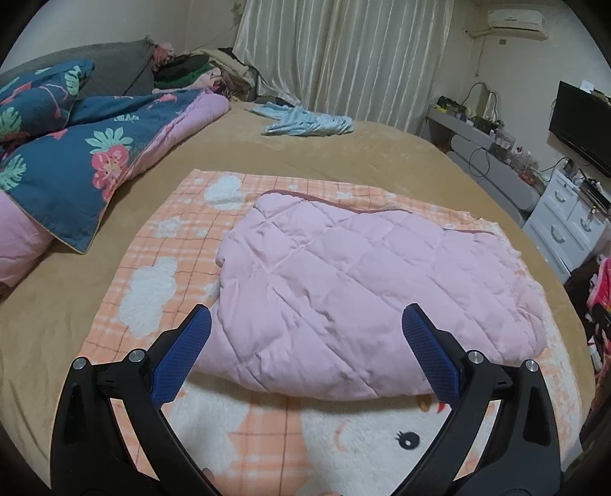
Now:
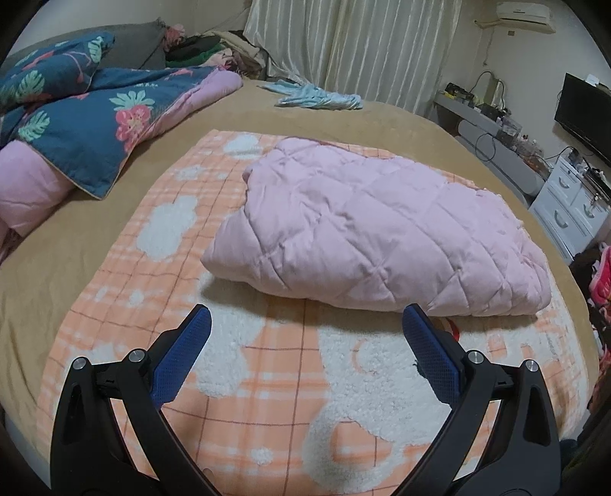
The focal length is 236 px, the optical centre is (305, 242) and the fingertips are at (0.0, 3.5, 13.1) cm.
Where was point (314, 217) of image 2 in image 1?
[292, 318]
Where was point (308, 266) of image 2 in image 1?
[285, 377]
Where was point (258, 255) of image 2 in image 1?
[235, 363]
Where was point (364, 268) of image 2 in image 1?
[344, 375]
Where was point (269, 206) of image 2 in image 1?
[243, 310]
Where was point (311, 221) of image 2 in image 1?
[288, 324]
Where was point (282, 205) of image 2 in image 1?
[258, 305]
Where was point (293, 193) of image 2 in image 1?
[271, 282]
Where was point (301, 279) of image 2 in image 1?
[279, 386]
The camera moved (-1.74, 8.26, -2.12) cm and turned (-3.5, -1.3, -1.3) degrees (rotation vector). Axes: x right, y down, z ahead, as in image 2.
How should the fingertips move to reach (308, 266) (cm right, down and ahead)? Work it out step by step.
Same point in image 1: (285, 377)
Lens distortion: too large to triangulate
Depth ≈ 20.8 cm
Right of the camera = (x − centre x) × depth / focal length = (308 − 305) × 20.8 / 236 = 0.3 cm
Down from the camera = (y − centre y) × depth / focal length = (266 − 242) × 20.8 / 236 = 2.1 cm
From the fingertips = (right, down, depth) − fingertips = (0.3, 2.1, 20.8) − (0.0, 3.5, 13.1) = (0.3, -1.4, 7.7) cm
Would the fingertips close on that exact spot? no
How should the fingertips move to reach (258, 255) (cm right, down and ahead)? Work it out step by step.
Same point in image 1: (235, 363)
Lens distortion: too large to triangulate
Depth ≈ 21.1 cm
Right of the camera = (x − centre x) × depth / focal length = (258 − 305) × 21.1 / 236 = -4.2 cm
Down from the camera = (y − centre y) × depth / focal length = (255 − 242) × 21.1 / 236 = 1.2 cm
From the fingertips = (right, down, depth) − fingertips = (-4.2, 1.2, 21.1) − (0.0, 3.5, 13.1) = (-4.2, -2.3, 8.0) cm
Would the fingertips close on that exact spot? no
